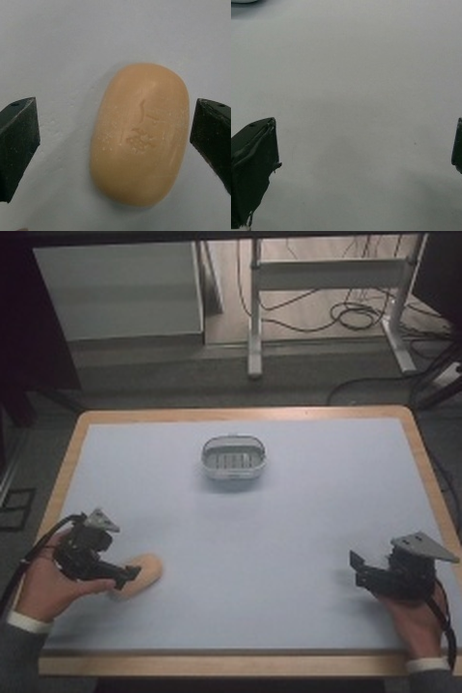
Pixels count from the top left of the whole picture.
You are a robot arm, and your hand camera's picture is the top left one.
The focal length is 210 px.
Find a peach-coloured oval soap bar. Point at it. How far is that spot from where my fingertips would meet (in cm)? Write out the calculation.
Where the fingertips would meet: at (111, 106), depth ≈ 10.8 cm
Peach-coloured oval soap bar: at (140, 140), depth ≈ 12.3 cm
Ahead = object depth - fingertip depth = 12.3 - 10.8 = 1.5 cm
Right of the fingertips ≈ 1.8 cm
Down from the fingertips ≈ 2.0 cm
Distance = sqrt(ahead^2 + right^2 + down^2) = sqrt(1.5^2 + 1.8^2 + 2.0^2) = 3.1 cm
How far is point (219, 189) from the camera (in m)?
0.144
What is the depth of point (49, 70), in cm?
15.8
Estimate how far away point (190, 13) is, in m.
0.169
